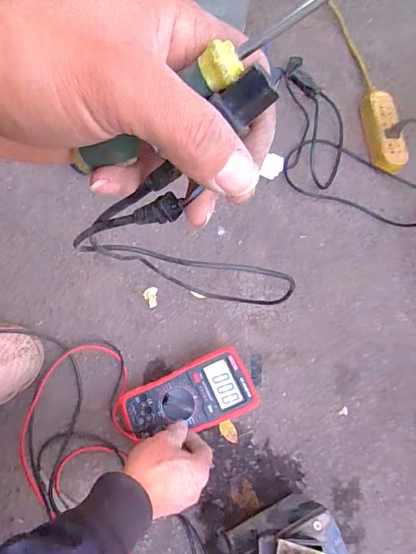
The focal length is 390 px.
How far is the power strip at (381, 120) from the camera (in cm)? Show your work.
Endpoints: (371, 89), (393, 173)
Actual span ~ 17.0 cm
Span in pixels = sqrt((393 - 371)**2 + (173 - 89)**2) = 87 px
Distance = focal length * actual span / span in pixels = 390 * 17.0 / 87 = 76.2 cm
